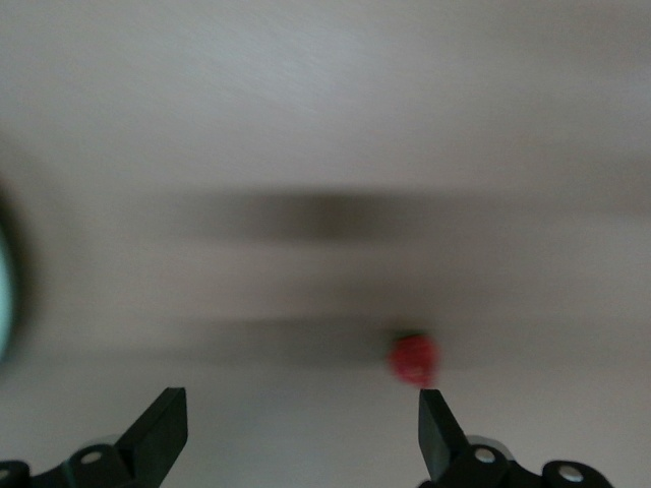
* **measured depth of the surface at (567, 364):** 26.8 cm
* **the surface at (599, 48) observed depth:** 21.4 cm
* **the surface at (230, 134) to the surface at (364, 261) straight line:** 10.7 cm
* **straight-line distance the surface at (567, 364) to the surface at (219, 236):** 24.7 cm
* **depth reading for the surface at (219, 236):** 23.4 cm
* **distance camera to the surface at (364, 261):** 24.2 cm
